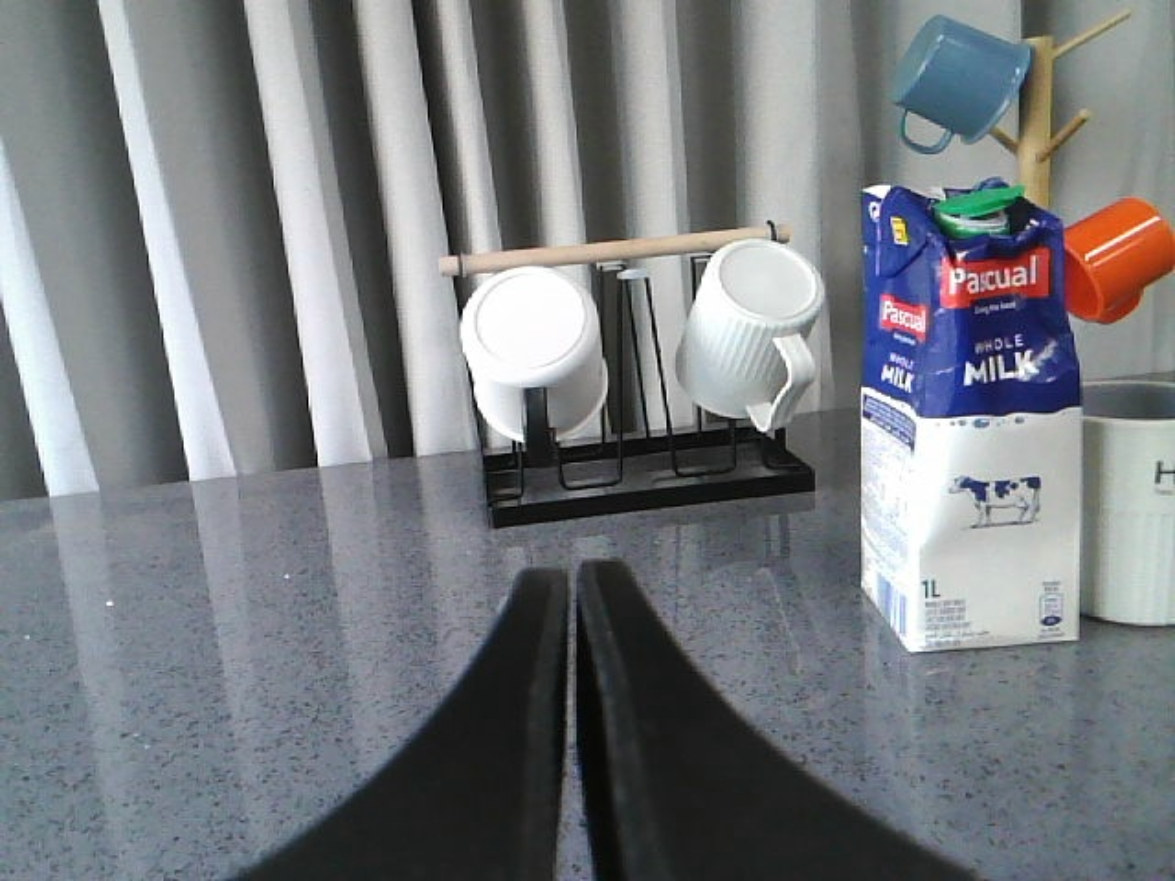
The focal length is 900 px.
For my lab report, what is the width of the milk near (968, 423) in inches? Answer: About 3.8 inches
